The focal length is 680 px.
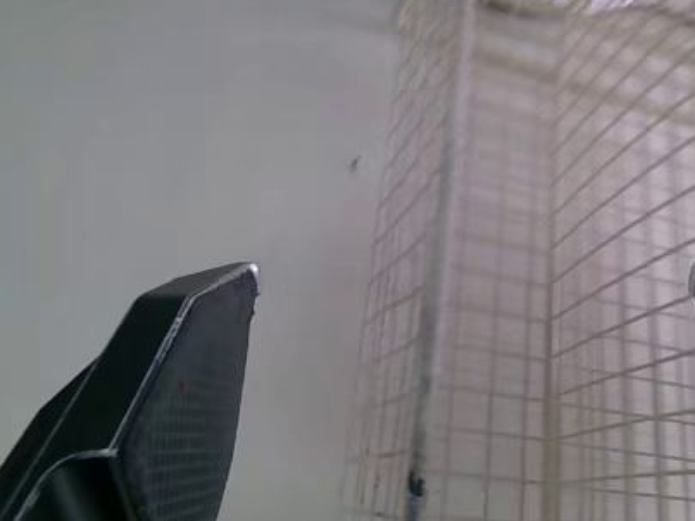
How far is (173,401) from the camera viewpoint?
7.3 cm

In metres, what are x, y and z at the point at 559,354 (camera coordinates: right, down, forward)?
(0.081, 0.036, 0.251)

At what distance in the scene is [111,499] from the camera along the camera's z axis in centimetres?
6.4

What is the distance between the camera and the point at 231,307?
9.4 centimetres

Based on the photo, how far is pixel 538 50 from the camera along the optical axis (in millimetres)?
293

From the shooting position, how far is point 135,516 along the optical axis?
0.065 m

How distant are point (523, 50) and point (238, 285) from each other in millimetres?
236

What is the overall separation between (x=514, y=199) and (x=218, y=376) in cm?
20.3

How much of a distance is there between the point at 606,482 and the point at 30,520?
0.223m

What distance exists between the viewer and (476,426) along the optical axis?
236mm

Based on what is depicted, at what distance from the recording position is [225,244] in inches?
9.25

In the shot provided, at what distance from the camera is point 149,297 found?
0.081m

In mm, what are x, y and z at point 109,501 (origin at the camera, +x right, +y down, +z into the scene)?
(-21, 22, 64)

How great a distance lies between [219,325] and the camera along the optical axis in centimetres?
8.8

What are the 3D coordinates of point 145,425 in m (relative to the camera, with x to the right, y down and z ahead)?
(-0.019, 0.016, 0.067)
